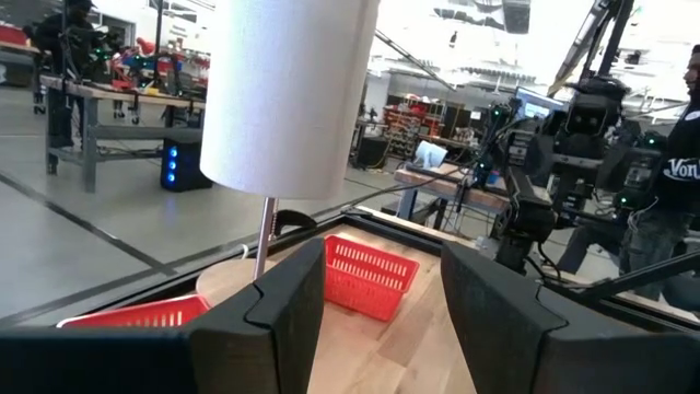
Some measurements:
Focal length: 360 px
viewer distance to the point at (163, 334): 0.035 metres
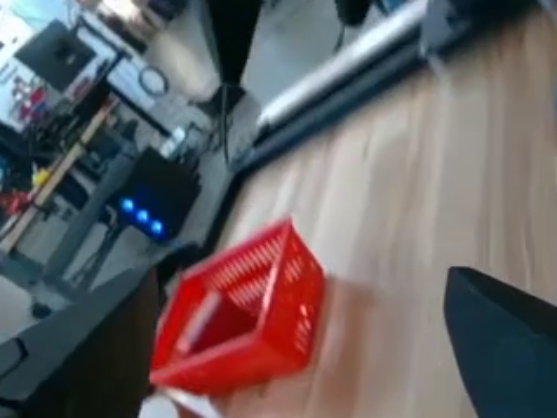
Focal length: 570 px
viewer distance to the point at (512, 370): 0.088 metres
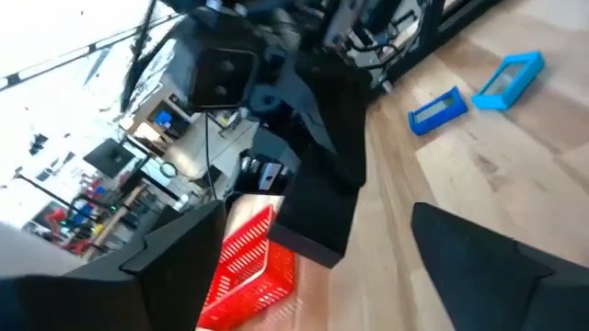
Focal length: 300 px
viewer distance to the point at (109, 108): 3.615 metres
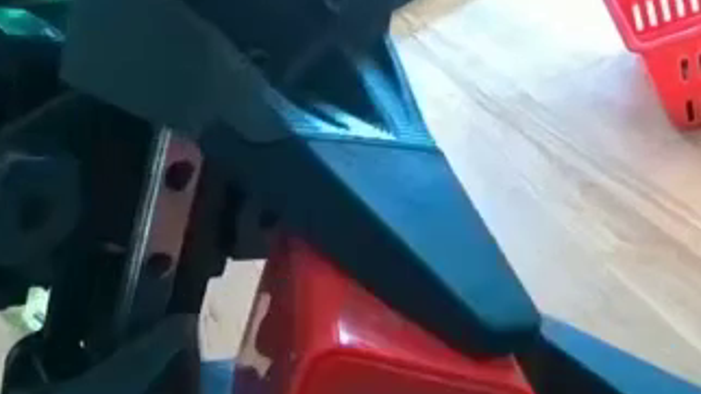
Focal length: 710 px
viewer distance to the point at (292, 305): 0.087 metres
